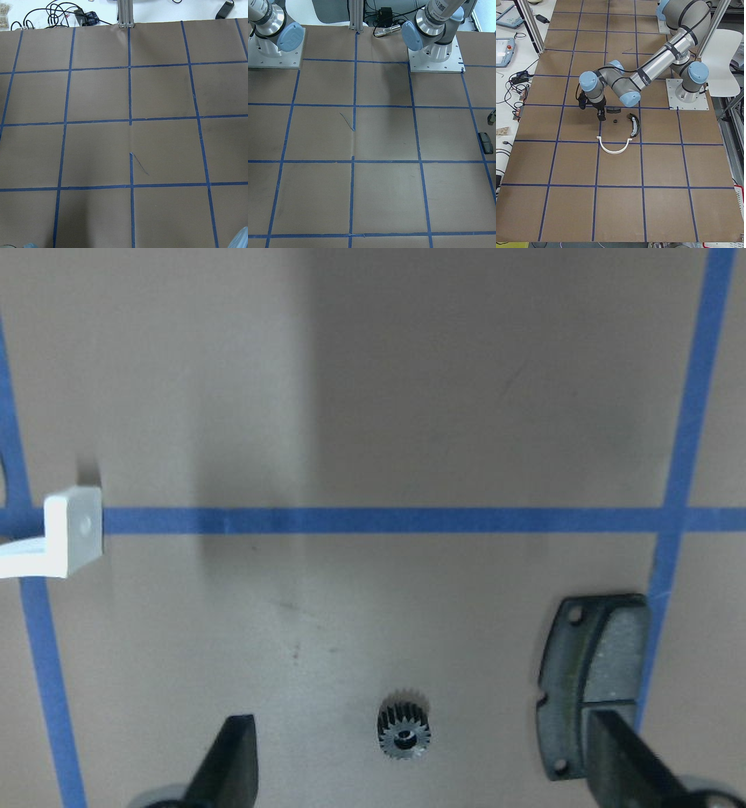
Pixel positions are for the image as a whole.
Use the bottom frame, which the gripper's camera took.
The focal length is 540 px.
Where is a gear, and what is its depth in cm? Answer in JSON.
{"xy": [405, 727], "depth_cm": 21.9}
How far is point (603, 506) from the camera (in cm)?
20.8
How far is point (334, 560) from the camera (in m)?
0.21
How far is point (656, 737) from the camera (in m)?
0.25
